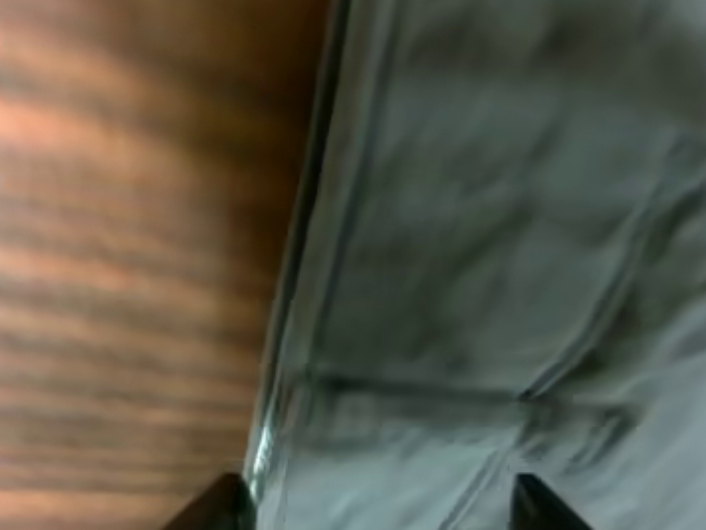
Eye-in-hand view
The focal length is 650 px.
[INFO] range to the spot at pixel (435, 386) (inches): 5
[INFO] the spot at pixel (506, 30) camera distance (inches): 3
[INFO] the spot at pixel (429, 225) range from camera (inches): 4
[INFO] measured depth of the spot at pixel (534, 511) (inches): 3
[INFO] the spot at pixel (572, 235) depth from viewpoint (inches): 4
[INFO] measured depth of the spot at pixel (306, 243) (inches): 4
